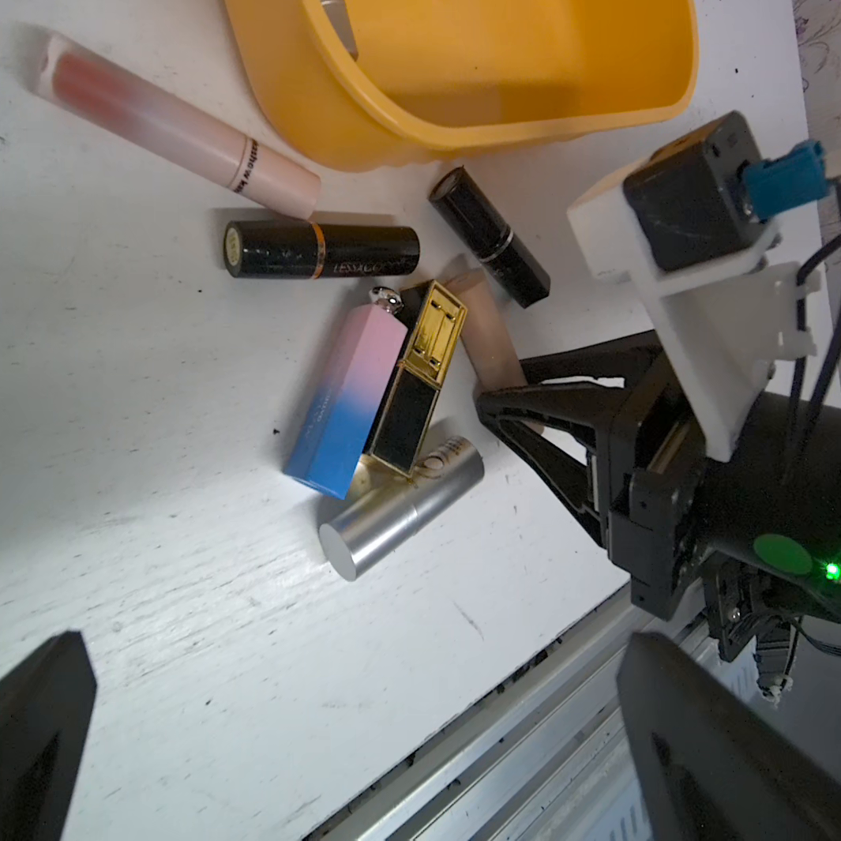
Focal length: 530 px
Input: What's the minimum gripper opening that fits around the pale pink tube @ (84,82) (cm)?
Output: Around 1.8 centimeters across.
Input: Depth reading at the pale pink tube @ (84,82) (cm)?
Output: Around 15.7 centimeters.
